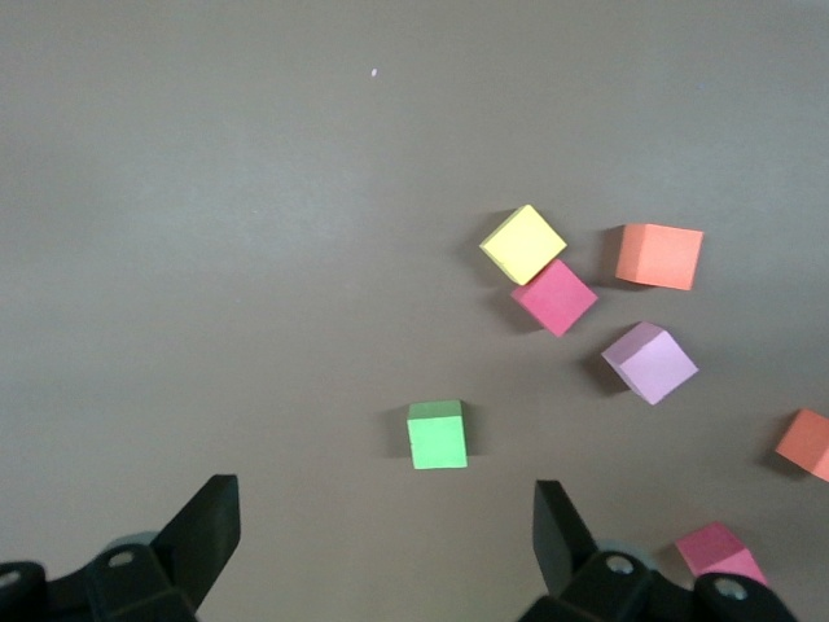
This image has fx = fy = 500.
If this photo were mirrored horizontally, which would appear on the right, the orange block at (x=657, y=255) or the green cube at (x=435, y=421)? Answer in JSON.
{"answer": "the green cube"}
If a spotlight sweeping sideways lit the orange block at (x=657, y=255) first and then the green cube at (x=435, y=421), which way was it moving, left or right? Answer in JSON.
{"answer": "left"}
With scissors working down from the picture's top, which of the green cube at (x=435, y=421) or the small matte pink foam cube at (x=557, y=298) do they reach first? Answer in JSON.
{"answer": "the small matte pink foam cube"}
